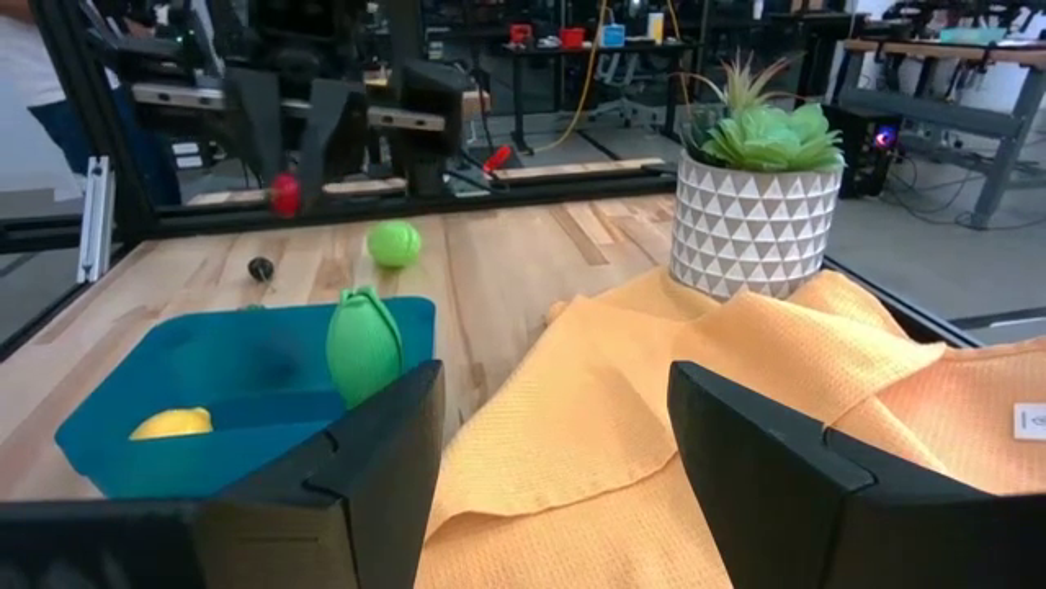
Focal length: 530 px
To fit around the green fruit located at (394, 238), the fingers should spread 54 mm.
In camera coordinates, the white patterned pot located at (754, 218) has a depth of 416 mm.
The straight-line distance between the white patterned pot located at (754, 218) and the green fruit located at (394, 238) is 340 mm.
